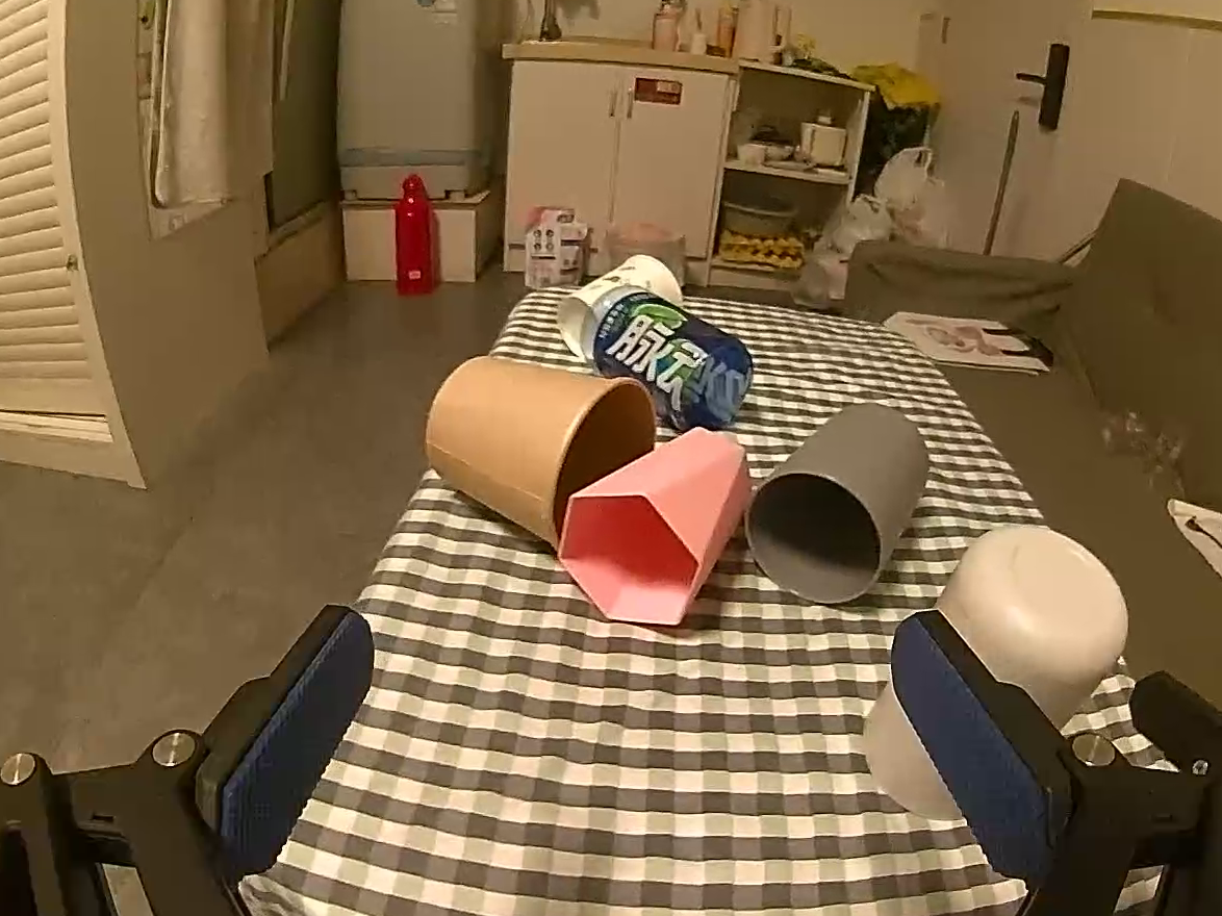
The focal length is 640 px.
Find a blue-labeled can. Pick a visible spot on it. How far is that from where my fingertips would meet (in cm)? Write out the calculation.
Where the fingertips would meet: at (628, 600), depth: about 13.1 cm
Blue-labeled can: at (696, 371), depth: about 38.2 cm
Forward = object depth - fingertip depth = 38.2 - 13.1 = 25.1 cm
Right of the fingertips: about 4.0 cm
Down from the fingertips: about -7.2 cm
Total distance = sqrt(forward^2 + right^2 + down^2) = sqrt(25.1^2 + 4.0^2 + (-7.2)^2) = 26.4 cm
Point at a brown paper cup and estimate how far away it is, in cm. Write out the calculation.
Pixel: (517, 436)
Edges: (492, 508), (573, 372)
Span in the image = sqrt((573 - 492)^2 + (508 - 372)^2) = 158 px
Actual span: about 7.5 cm
Distance from the camera = focal length * actual span / span in the image = 640 * 7.5 / 158 = 30.4 cm
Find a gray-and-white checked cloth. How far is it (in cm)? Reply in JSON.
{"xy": [587, 827], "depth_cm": 19.1}
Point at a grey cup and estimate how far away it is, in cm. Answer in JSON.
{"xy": [830, 516], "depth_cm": 34.1}
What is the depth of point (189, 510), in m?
1.00
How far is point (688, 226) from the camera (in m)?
2.09
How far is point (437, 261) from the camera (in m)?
2.02
